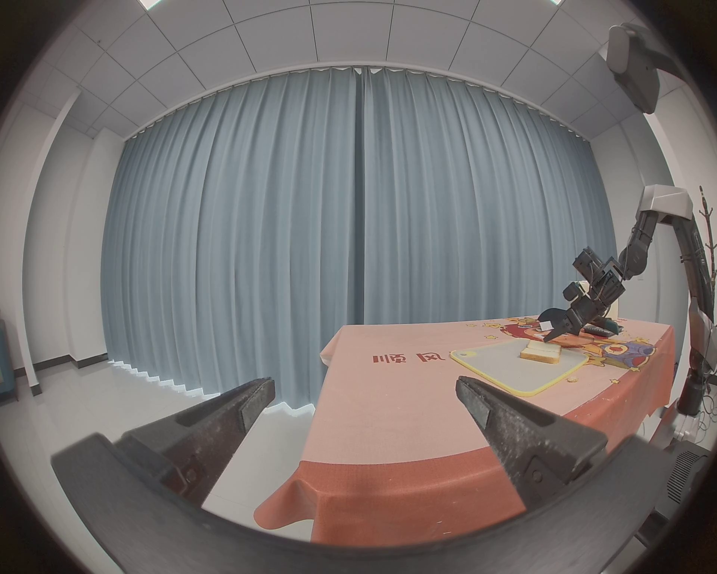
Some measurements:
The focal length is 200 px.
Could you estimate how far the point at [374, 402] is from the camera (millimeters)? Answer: 228 mm
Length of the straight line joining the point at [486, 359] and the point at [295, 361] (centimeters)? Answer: 114.5 cm
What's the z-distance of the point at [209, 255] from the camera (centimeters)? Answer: 116.8 cm
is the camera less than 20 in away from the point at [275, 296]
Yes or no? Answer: No
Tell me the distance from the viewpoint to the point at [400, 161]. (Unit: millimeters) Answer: 1174 mm
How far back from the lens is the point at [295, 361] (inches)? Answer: 47.0 in
